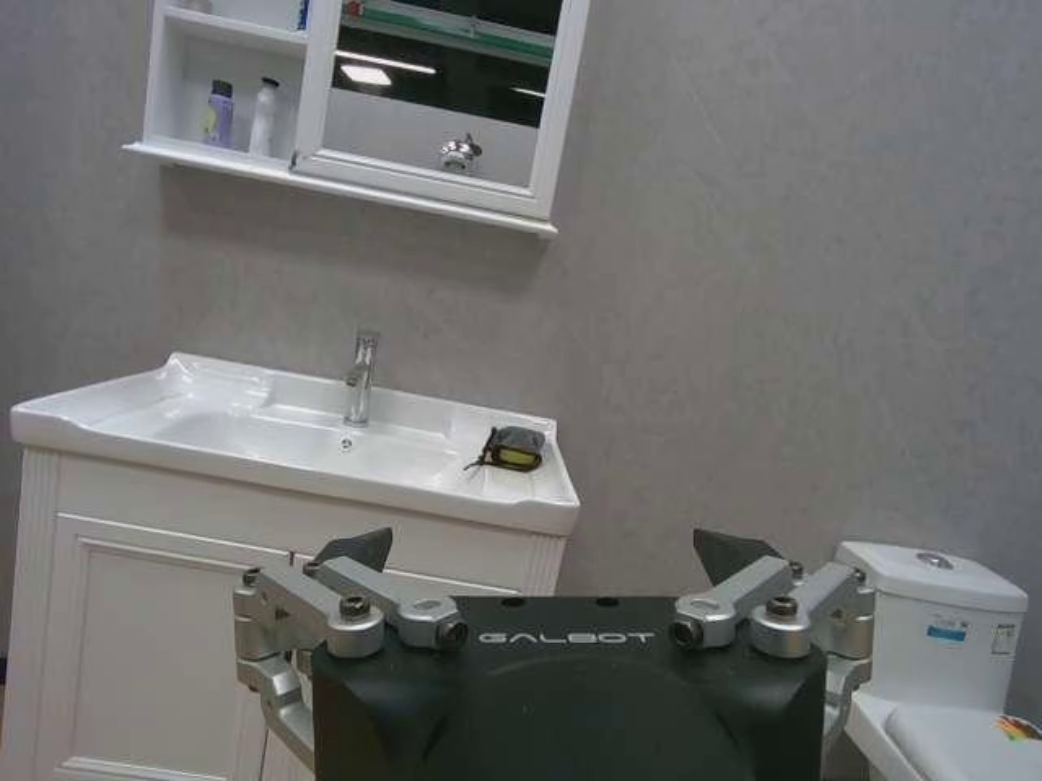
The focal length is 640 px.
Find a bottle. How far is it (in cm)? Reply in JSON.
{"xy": [262, 129], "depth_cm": 119.5}
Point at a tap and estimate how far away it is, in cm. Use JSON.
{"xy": [360, 375], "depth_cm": 124.1}
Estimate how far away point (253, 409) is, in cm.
125.0
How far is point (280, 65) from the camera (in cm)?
122.7
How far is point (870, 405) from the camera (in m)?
1.360
